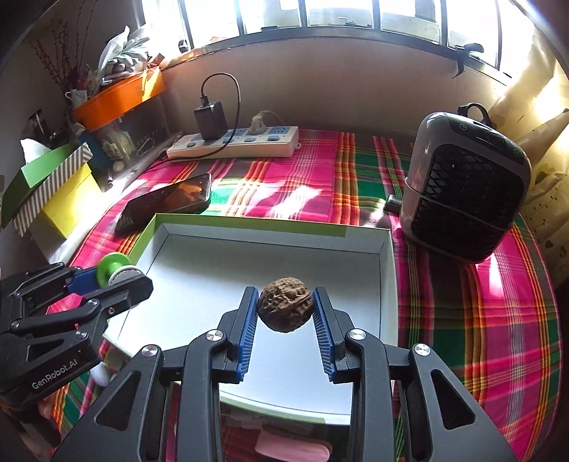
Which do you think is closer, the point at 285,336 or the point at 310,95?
the point at 285,336

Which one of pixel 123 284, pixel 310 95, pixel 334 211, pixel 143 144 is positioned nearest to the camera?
pixel 123 284

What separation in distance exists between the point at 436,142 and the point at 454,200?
4.9 centimetres

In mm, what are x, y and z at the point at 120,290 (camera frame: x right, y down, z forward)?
(-100, 32, 105)

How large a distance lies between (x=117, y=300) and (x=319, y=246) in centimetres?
16.7

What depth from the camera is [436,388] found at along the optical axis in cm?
4.7

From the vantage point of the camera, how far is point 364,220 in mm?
222

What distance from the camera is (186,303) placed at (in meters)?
0.181

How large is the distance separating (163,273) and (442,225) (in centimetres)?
27.3

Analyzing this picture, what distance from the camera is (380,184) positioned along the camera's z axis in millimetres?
264

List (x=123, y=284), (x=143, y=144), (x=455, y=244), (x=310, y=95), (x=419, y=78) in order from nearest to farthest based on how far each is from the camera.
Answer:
(x=123, y=284) < (x=455, y=244) < (x=419, y=78) < (x=310, y=95) < (x=143, y=144)

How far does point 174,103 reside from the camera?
1.497ft

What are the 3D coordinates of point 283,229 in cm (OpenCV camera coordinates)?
(0.1, -0.8, 19.1)

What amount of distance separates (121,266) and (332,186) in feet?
0.797

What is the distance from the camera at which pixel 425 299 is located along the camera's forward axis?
158 millimetres

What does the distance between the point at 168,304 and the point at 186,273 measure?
0.037 m

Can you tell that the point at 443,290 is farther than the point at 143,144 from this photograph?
No

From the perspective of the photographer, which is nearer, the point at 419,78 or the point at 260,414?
the point at 260,414

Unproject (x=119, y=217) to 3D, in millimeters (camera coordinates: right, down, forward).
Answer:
(-269, -34, 287)

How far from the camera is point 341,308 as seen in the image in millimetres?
164

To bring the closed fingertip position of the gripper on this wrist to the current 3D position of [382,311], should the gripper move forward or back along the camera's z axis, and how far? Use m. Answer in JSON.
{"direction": "forward", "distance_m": 0.022}

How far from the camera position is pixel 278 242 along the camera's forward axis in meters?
0.205

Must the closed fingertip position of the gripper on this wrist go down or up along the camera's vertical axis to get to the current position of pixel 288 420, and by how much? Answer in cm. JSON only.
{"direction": "down", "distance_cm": 8.4}

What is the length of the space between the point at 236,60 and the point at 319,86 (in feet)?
0.631

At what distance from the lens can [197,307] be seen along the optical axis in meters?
0.178

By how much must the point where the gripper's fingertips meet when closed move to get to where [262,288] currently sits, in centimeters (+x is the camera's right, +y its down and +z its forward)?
(-1.8, 0.6, 5.5)

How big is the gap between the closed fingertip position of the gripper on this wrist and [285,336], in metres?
0.047
